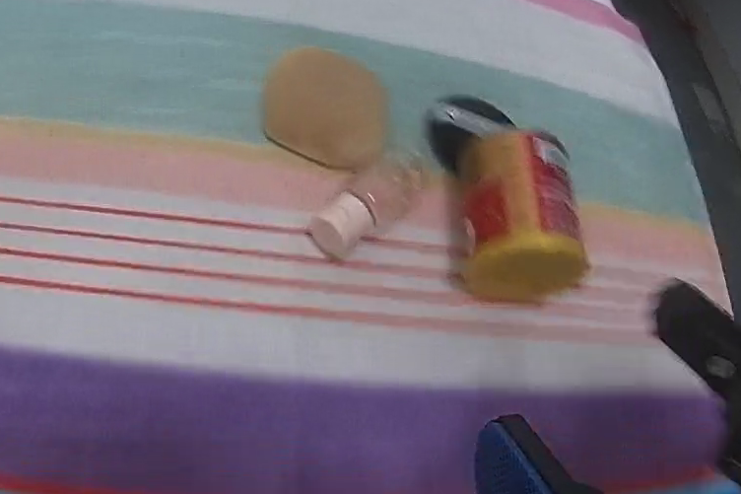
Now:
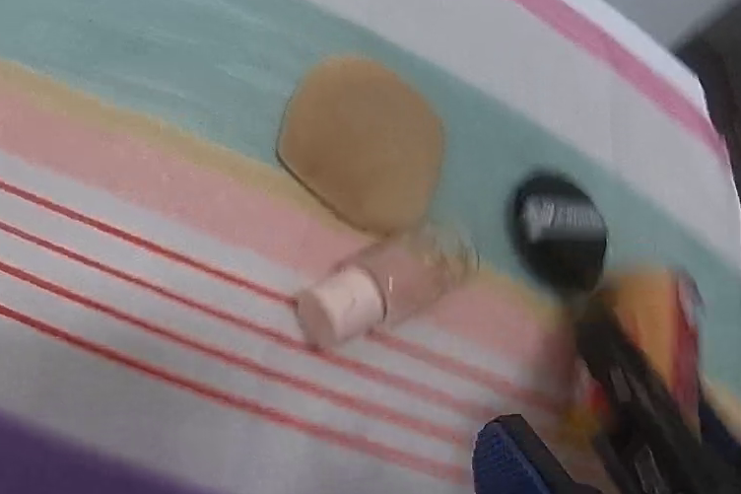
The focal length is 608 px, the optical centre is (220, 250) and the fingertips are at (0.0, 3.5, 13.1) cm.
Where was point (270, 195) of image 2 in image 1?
[267, 163]
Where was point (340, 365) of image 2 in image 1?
[353, 267]
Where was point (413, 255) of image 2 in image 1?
[383, 178]
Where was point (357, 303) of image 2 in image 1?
[353, 219]
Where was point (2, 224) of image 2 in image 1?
[85, 233]
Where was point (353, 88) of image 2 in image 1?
[305, 71]
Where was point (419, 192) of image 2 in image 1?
[375, 132]
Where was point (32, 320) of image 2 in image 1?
[128, 293]
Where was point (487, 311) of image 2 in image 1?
[452, 205]
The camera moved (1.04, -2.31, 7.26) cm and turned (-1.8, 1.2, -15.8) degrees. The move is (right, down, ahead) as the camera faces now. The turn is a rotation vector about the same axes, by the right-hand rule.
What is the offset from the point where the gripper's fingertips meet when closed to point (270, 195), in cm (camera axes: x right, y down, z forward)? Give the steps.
Same point in image 1: (267, 163)
Lens distortion: small
Without the rotation = (267, 163) rotated by (1.8, -1.2, 15.8) degrees = (279, 158)
Disparity in y = 158 − 195 = -37 px
Pixels from centre = 158 − 250 = -92 px
Depth = (focal length × move down − pixels from centre × move ahead) / disparity = (608 × (-2.31) − (-92) × 7.26) / (-37) = (-1404.48 − (-667.92)) / (-37) = -736.56 / (-37) = 19.9 cm
Right of the camera = (x − centre x) × depth / focal length = (270 − 220) × 19.9 / 608 = 1.6 cm
Down from the camera = (y − centre y) × depth / focal length = (195 − 250) × 19.9 / 608 = -1.8 cm
Offset = (right, down, depth) − fingertips = (1.6, -1.8, 19.9) − (0.0, 3.5, 13.1) = (1.6, -5.3, 6.8) cm
Would closing now pinch that exact spot? no
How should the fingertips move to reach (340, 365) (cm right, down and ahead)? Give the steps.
Same point in image 1: (353, 267)
Lens distortion: small
Without the rotation = (353, 267) rotated by (1.8, -1.2, 15.8) degrees = (333, 282)
Disparity in y = 282 − 365 = -83 px
Pixels from centre = 282 − 250 = 32 px
Depth = (focal length × move down − pixels from centre × move ahead) / disparity = (608 × (-2.31) − 32 × 7.26) / (-83) = (-1404.48 − 232.32) / (-83) = -1636.8 / (-83) = 19.7 cm
Right of the camera ≈ 4.0 cm
Down from the camera ≈ 3.8 cm
Offset = (right, down, depth) − fingertips = (4.0, 3.8, 19.7) − (0.0, 3.5, 13.1) = (4.0, 0.3, 6.6) cm
Would closing now pinch that exact spot? no
